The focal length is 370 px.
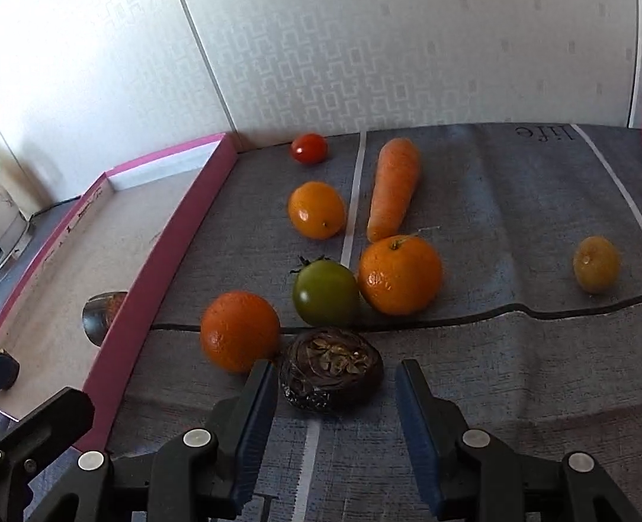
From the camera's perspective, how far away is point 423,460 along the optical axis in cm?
7.5

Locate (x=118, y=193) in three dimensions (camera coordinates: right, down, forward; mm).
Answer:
(-245, -83, 388)

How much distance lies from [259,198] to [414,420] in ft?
0.747

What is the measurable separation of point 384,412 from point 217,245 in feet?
0.548

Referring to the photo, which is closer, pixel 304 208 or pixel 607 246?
pixel 607 246

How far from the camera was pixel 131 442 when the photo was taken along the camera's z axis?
0.157 metres

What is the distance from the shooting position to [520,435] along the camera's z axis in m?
0.113

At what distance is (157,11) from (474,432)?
1.221 feet

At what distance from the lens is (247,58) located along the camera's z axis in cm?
28.1

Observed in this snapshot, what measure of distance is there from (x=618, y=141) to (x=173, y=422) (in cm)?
38.1

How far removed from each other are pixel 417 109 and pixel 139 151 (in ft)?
1.003

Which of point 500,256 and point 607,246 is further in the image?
point 500,256

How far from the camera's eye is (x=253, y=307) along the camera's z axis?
162 millimetres

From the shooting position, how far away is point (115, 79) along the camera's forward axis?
0.306 meters

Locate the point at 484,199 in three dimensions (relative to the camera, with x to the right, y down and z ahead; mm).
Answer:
(101, -38, 208)

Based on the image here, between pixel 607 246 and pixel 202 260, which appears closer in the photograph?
pixel 607 246

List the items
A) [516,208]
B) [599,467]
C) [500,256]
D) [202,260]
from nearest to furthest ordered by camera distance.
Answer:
[599,467] → [500,256] → [516,208] → [202,260]

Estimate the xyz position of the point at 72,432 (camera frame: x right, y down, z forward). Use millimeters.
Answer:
(-91, 61, 99)

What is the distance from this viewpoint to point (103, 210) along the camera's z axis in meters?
0.373

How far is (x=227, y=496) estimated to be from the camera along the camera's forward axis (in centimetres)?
6.2

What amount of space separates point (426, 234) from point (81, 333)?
0.828ft

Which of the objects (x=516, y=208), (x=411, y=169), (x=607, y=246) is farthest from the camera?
(x=411, y=169)

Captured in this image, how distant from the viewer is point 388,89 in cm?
28.3
